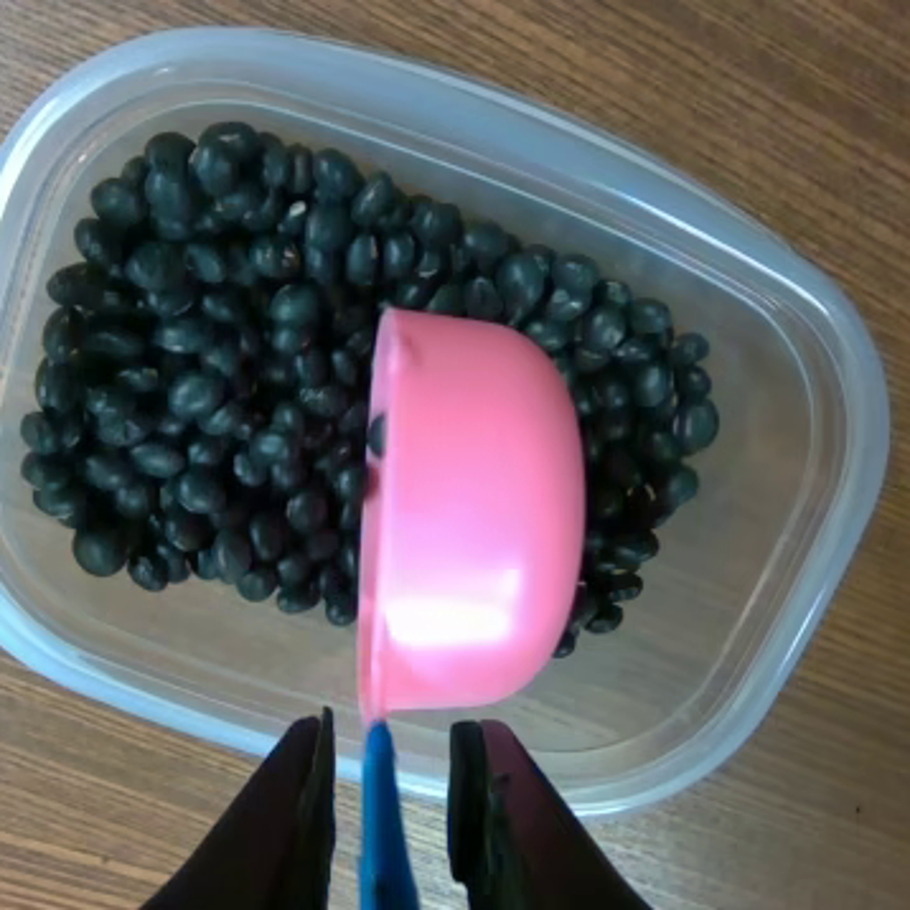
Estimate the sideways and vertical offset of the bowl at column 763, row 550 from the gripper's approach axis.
right by 101 mm / down by 49 mm
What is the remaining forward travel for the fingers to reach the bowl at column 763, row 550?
about 129 mm
